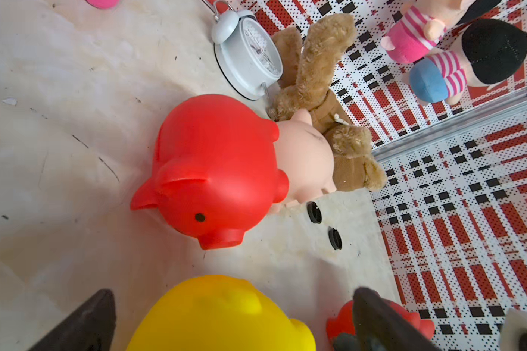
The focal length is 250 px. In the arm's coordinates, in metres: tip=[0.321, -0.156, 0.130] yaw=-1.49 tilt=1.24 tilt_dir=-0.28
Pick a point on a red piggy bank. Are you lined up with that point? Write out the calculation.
Red piggy bank: pixel (214, 185)
Spot straight below the gripper: (101, 322)
Gap right in the picture: about 0.020 m
Gap up in the picture: about 0.071 m
Picture right, in the arm's axes = (cos(yaw), sin(yaw)) = (cos(-1.49), sin(-1.49)) = (0.081, -0.997)
Picture up, in the arm's axes = (-sin(yaw), cos(yaw)) = (0.997, 0.081)
Move = gap right * picture right + gap up * picture up = 0.020 * (0.081, -0.997) + 0.071 * (0.997, 0.081) = (0.072, -0.014) m
Target = tip + move = (0.321, -0.156) + (0.072, -0.014) = (0.393, -0.170) m
Distance to move = sqrt(0.072^2 + (-0.014)^2) = 0.073 m
Lined up (within 0.02 m)? 0.073 >= 0.02, so no
